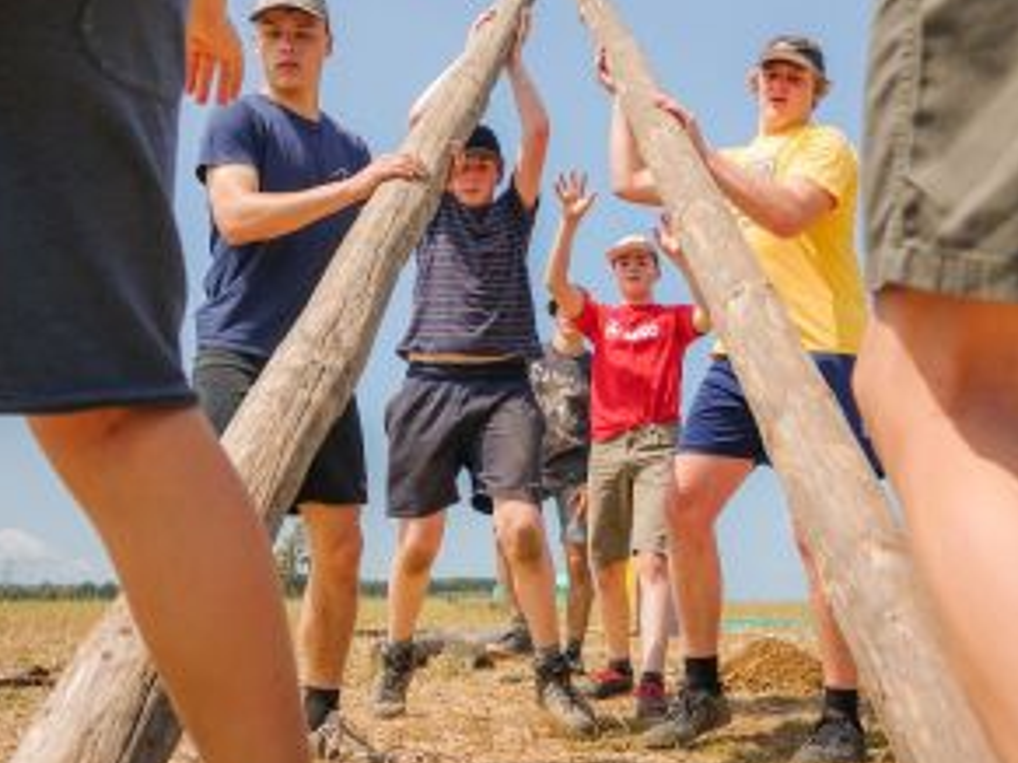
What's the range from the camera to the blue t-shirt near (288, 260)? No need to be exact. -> about 4.5 m
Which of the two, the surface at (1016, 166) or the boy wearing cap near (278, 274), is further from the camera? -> the boy wearing cap near (278, 274)
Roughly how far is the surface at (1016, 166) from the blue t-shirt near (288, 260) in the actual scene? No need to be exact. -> about 2.6 m
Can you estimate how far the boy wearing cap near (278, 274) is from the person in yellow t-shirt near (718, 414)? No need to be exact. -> about 1.1 m
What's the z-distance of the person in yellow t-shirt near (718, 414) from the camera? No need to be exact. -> about 4.6 m
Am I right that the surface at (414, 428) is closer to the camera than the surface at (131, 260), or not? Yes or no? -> no
